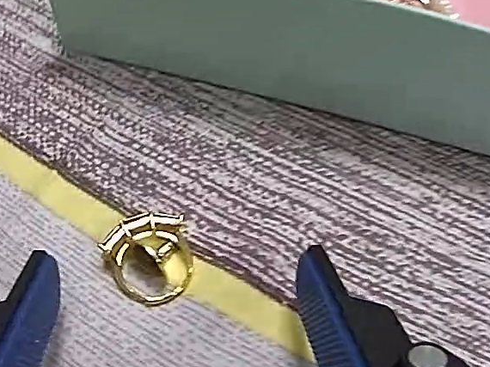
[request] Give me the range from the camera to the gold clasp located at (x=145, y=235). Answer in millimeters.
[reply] I'd estimate 141 mm.
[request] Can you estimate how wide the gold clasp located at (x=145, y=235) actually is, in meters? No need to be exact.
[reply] 0.02 m or so.
